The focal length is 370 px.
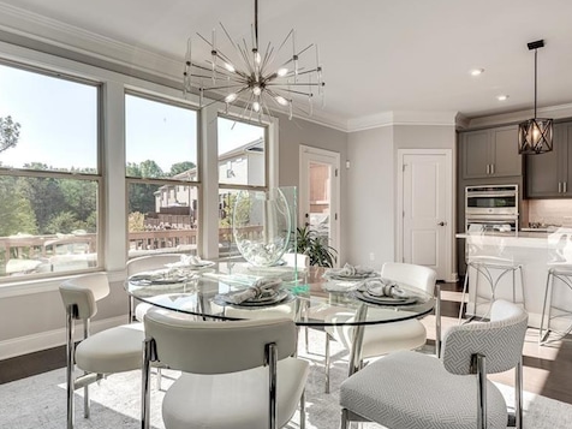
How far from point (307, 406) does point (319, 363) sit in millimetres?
608

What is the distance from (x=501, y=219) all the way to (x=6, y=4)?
6.09 meters

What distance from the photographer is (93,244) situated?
11.6ft

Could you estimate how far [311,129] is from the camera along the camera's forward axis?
5641mm

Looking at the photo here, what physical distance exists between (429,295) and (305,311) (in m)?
0.73

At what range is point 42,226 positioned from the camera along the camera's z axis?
325 cm

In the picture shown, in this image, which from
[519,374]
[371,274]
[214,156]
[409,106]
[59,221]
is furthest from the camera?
[409,106]

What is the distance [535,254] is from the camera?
3.39m

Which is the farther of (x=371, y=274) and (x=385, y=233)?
(x=385, y=233)

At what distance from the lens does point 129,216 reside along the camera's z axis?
3.71m

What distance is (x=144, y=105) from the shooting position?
388 centimetres

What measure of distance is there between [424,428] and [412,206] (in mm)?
4941

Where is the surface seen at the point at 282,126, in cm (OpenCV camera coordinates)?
(-2, -122, 516)

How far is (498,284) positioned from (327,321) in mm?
2973

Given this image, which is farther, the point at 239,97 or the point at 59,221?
the point at 239,97

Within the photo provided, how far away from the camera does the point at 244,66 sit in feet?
13.0

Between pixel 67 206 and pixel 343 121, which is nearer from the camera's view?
pixel 67 206

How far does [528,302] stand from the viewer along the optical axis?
344cm

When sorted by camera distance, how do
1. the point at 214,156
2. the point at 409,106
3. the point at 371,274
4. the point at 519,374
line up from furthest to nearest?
the point at 409,106 > the point at 214,156 > the point at 371,274 > the point at 519,374

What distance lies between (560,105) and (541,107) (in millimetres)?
245

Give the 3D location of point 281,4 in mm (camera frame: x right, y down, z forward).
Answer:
(-21, -1570, 2763)

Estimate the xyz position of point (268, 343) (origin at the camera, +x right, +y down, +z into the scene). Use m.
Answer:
(-0.05, 0.42, 1.21)

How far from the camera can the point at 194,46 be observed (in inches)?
141
